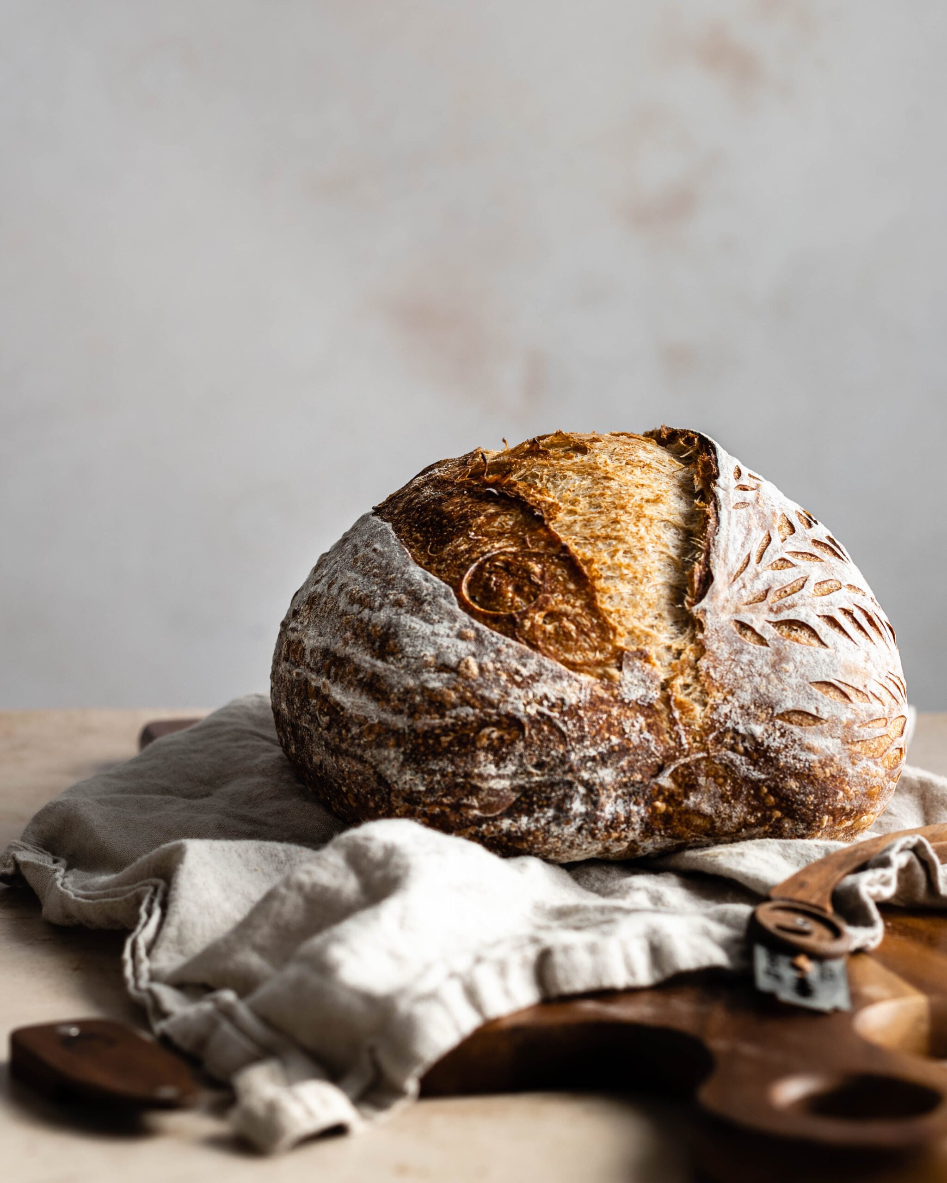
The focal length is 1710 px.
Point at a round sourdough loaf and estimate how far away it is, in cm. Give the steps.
Pixel: (594, 654)
Edges: (277, 645), (897, 668)
Span in pixels = √((897 − 277)² + (668 − 645)²) = 620 px
Actual span ≈ 22.0 cm
Depth = focal length × actual span / span in pixels = 1710 × 22.0 / 620 = 60.7 cm
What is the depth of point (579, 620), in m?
0.602
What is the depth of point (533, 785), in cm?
58.6
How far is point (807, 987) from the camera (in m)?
0.483
